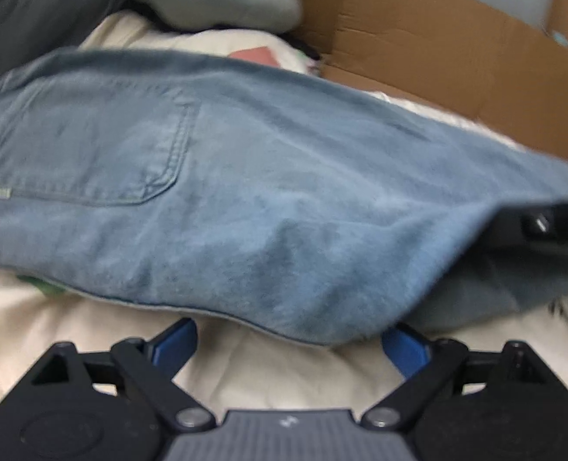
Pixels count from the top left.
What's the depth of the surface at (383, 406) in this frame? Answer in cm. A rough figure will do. Roughly 6 centimetres.
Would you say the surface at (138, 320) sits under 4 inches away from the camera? Nope
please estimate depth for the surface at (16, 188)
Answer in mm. Estimated at 171 millimetres.
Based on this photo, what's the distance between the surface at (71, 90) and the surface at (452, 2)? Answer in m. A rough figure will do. I'd say 0.60 metres.
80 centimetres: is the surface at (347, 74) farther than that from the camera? Nope
